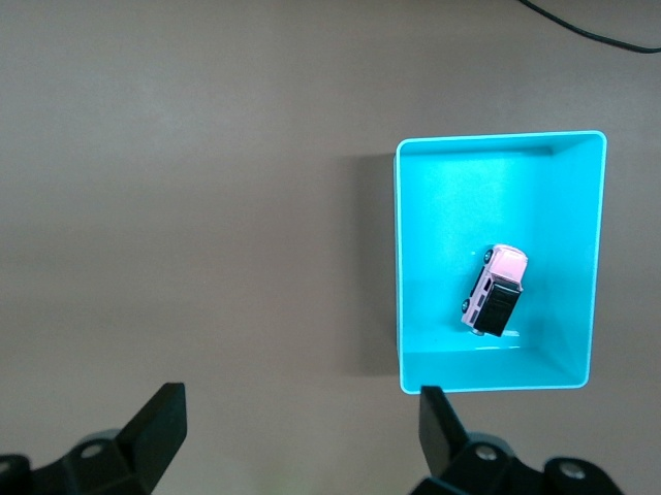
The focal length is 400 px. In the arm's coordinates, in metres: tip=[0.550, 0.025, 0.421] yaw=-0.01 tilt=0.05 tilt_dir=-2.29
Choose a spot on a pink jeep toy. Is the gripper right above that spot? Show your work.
Pink jeep toy: pixel (488, 309)
Where the gripper would land: (332, 245)
Error right in the image ≈ 0.214 m
Error up in the image ≈ -0.083 m
Image right, in the arm's axes = (cos(yaw), sin(yaw)) = (cos(-0.01), sin(-0.01)) = (1.000, -0.010)
Image up, in the arm's axes = (-sin(yaw), cos(yaw)) = (0.010, 1.000)
Move = error right · image right + error up · image up = 0.214 · (1.000, -0.010) + (-0.083) · (0.010, 1.000) = (0.213, -0.085) m
New position = tip + move = (0.550, 0.025) + (0.213, -0.085) = (0.763, -0.060) m
Length of the move = √(0.213² + (-0.085)²) = 0.229 m
Lined up (within 0.02 m)? 0.229 ≥ 0.02, so no
